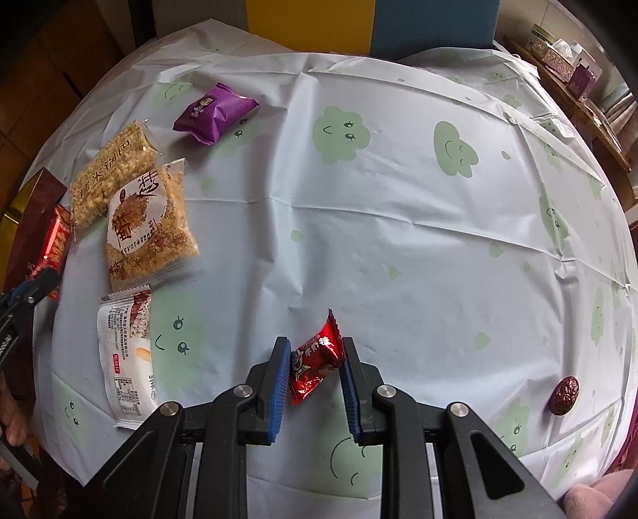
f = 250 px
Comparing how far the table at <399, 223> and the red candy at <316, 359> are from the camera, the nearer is the red candy.
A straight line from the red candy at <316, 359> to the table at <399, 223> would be 9.4 cm long.
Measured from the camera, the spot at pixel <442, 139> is 16.2 cm away.
